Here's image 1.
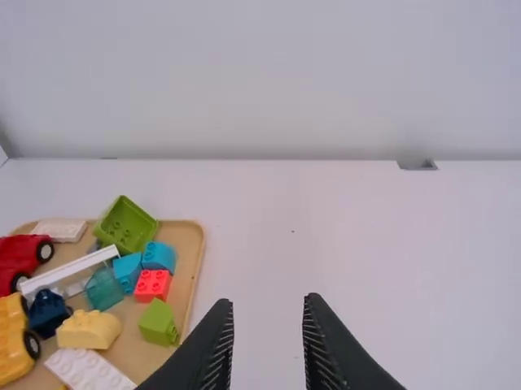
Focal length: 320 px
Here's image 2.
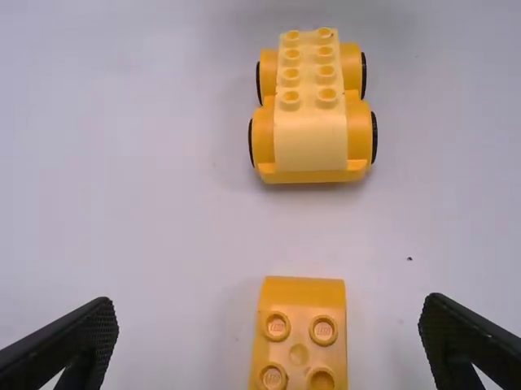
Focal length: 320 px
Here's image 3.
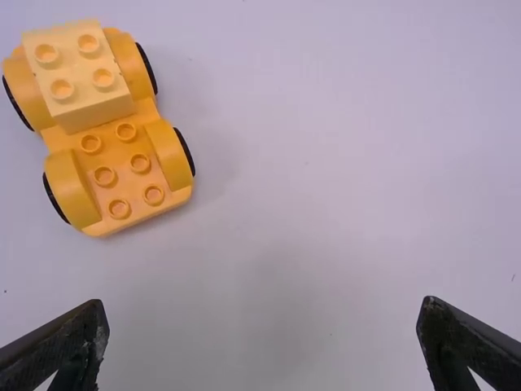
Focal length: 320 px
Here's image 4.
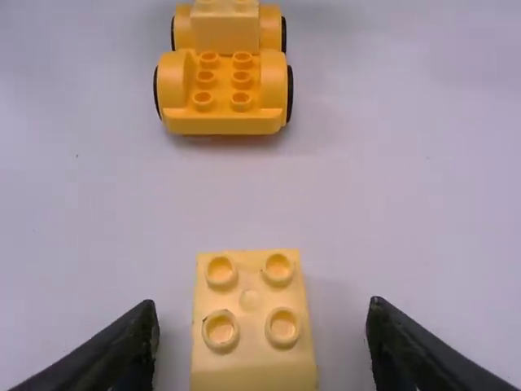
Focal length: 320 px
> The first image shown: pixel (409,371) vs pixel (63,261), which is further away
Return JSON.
{"value": "pixel (63,261)"}
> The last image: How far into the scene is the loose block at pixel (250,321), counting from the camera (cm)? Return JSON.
{"value_cm": 8.4}
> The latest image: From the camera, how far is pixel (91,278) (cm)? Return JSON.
{"value_cm": 11.2}
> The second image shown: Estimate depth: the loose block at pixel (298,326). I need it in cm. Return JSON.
{"value_cm": 10.7}
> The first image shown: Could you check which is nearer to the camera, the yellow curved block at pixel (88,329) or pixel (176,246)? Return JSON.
{"value": "yellow curved block at pixel (88,329)"}
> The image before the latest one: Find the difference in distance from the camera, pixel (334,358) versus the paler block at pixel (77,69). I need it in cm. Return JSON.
{"value_cm": 4.2}
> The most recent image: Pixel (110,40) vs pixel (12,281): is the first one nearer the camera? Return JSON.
{"value": false}
